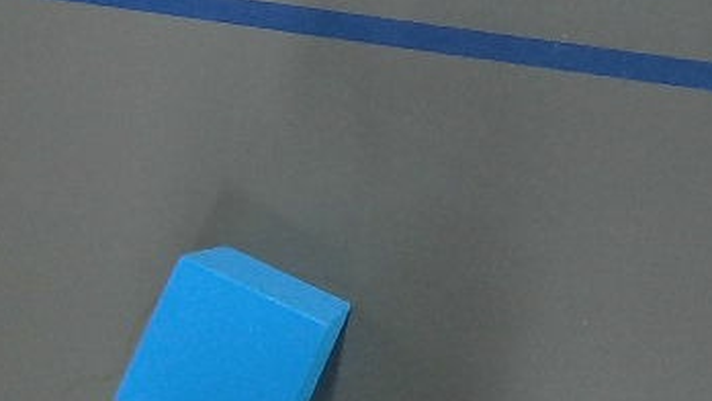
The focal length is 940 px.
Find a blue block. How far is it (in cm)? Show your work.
Pixel: (230, 357)
Edges: (152, 319), (311, 393)
Size in the image = √((311 - 152)² + (393 - 319)²) = 175 px
True size ≈ 5.2 cm
Depth = focal length · true size / size in the image = 940 · 5.2 / 175 = 27.9 cm
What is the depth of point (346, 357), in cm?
33.3
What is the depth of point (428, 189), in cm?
33.8
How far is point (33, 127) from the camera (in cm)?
34.6
